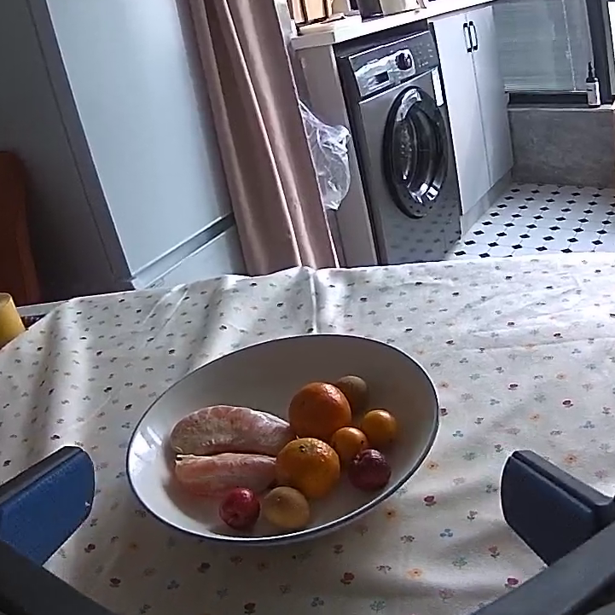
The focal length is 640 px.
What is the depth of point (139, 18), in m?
1.17
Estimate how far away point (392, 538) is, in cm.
34.6
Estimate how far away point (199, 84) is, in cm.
133.0
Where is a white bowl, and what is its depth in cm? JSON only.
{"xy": [264, 375], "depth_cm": 48.4}
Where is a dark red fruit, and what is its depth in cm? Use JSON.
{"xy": [368, 471], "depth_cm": 36.9}
